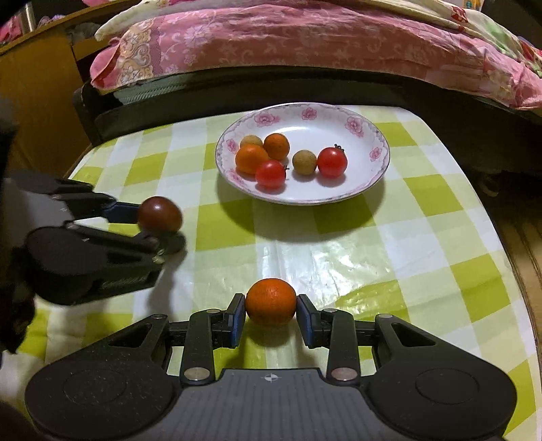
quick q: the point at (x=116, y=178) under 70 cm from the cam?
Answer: Yes
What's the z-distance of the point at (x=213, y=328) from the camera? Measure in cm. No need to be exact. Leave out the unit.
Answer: 9
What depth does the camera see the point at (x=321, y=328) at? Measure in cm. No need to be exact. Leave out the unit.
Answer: 10
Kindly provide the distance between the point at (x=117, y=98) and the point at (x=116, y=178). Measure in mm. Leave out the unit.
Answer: 199
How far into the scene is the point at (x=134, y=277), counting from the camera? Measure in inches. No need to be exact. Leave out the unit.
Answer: 5
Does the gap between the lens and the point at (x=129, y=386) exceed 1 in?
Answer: Yes
